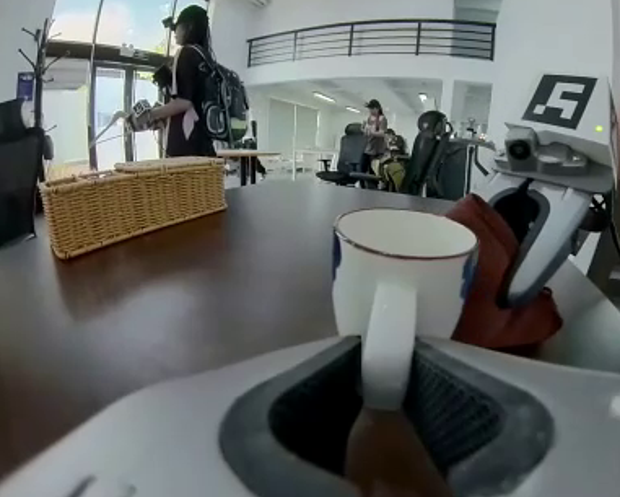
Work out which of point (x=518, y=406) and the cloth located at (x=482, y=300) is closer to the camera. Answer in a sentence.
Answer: In this photo, of point (x=518, y=406) and the cloth located at (x=482, y=300), the one closer to the camera is point (x=518, y=406).
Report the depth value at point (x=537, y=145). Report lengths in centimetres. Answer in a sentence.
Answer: From the viewpoint of this photo, point (x=537, y=145) is 12 centimetres away.
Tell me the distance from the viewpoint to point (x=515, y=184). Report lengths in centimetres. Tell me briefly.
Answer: Point (x=515, y=184) has a depth from the camera of 14 centimetres.
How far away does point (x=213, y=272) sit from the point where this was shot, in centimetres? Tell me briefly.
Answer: The camera sees point (x=213, y=272) at a depth of 27 centimetres.
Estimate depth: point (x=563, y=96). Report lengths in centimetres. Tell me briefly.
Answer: Looking through the camera, point (x=563, y=96) is about 10 centimetres away.
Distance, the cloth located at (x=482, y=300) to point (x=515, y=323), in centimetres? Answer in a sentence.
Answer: The distance separating the cloth located at (x=482, y=300) and point (x=515, y=323) is roughly 3 centimetres.
